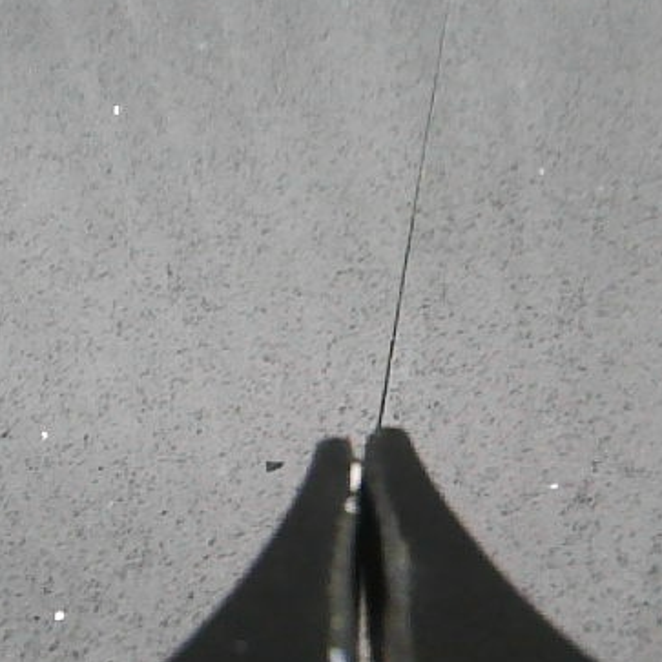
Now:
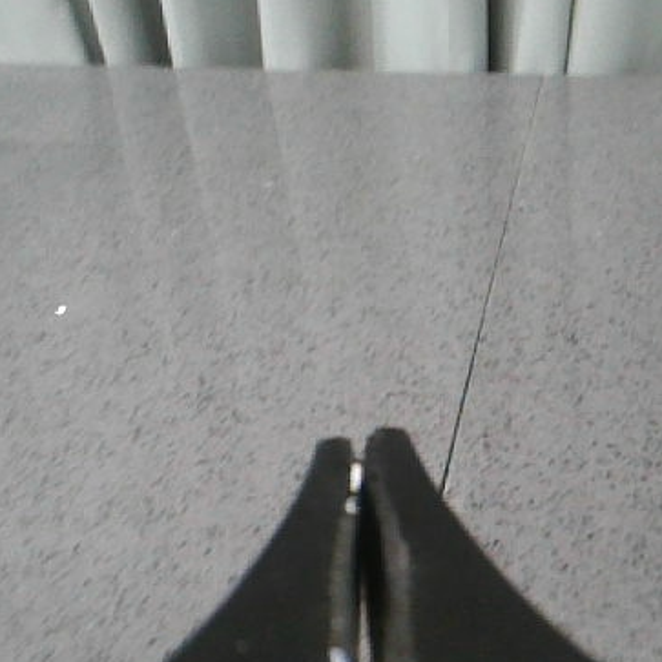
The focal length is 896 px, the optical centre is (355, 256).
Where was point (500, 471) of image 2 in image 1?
[438, 339]
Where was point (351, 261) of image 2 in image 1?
[292, 131]
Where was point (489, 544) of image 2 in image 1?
[431, 408]
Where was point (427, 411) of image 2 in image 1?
[373, 286]
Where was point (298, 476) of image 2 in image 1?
[266, 358]
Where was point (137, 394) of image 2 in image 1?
[113, 289]
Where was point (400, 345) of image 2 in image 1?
[345, 220]
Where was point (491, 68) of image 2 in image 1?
out of view
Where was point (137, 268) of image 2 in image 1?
[89, 153]
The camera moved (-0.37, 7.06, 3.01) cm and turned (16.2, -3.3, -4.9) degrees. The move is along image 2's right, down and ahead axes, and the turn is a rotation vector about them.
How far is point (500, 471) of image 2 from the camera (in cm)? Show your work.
Same point in image 1: (438, 339)
Lens distortion: small
Corrected for the turn = (438, 339) rotated by (-16.2, 3.3, 4.9) degrees = (479, 620)
Parallax in y = 620 - 471 = 149 px
Pixels from centre = 620 - 256 = 364 px
Depth = (focal length · move down - pixels from centre · move ahead) / parallax = (896 · 7.06 - 364 · 3.01) / 149 = (6325.76 - 1095.64) / 149 = 5230.12 / 149 = 35.1 cm
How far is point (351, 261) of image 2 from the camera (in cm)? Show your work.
Same point in image 1: (292, 131)
Lens distortion: small
Corrected for the turn = (292, 131) rotated by (-16.2, 3.3, 4.9) degrees = (344, 383)
Parallax in y = 383 - 261 = 122 px
Pixels from centre = 383 - 256 = 127 px
Depth = (focal length · move down - pixels from centre · move ahead) / parallax = (896 · 7.06 - 127 · 3.01) / 122 = (6325.76 - 382.27) / 122 = 5943.49 / 122 = 48.7 cm
